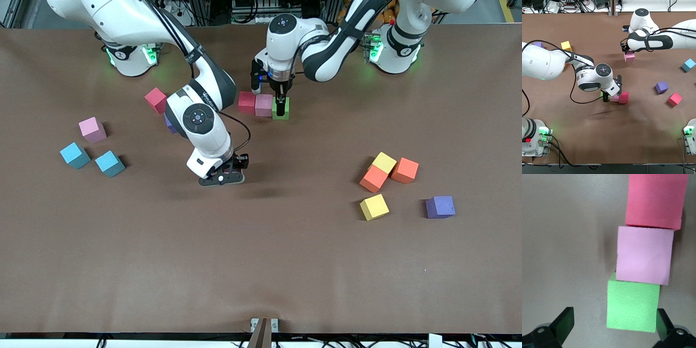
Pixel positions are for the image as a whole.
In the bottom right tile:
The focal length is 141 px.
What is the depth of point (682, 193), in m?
0.143
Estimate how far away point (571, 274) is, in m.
0.227
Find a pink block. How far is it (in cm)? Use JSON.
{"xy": [643, 254], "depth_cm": 15.7}
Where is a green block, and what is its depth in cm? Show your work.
Location: (632, 306)
Edge pixels: (607, 300), (657, 305)
Size in pixels = √((657 − 607)² + (305 − 300)²) = 50 px
Actual size ≈ 5.9 cm
Depth = focal length × actual size / size in pixels = 141 × 5.9 / 50 = 16.6 cm
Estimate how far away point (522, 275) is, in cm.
23.3
